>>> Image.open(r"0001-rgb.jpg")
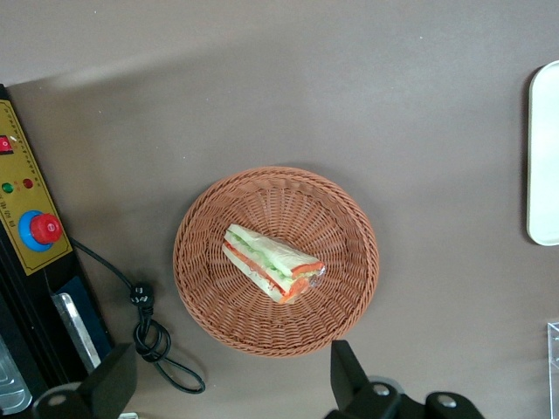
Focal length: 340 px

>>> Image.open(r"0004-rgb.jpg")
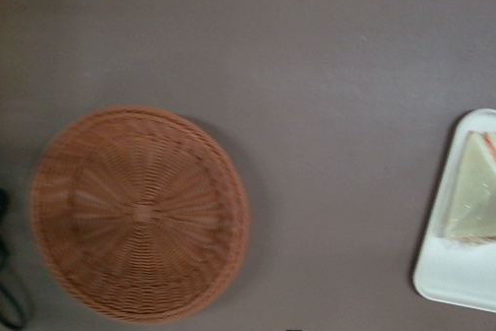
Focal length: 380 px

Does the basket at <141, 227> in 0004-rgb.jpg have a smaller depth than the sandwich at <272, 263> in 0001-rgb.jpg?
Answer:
No
